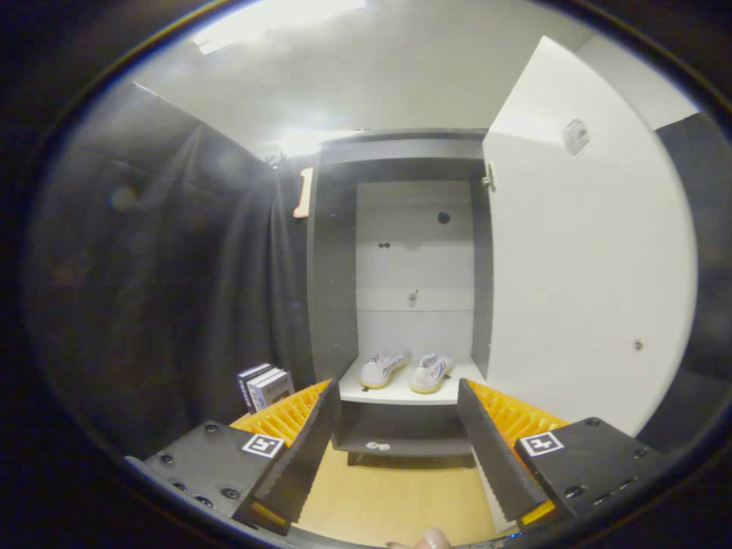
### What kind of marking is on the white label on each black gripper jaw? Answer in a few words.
A black-and-white square marker

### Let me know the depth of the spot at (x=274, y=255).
I'd estimate 109.7 cm.

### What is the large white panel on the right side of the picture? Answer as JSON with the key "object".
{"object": "open cabinet door"}

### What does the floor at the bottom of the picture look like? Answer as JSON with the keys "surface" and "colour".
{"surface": "wood-look floor", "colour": "light yellow"}

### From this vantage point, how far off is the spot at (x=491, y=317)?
Maybe 45.9 cm.

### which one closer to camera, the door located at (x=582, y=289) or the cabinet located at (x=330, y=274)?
The door is the nearer one.

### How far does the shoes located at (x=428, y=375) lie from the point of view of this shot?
Approximately 48.5 cm.

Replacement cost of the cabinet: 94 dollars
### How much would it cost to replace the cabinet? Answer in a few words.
94 dollars

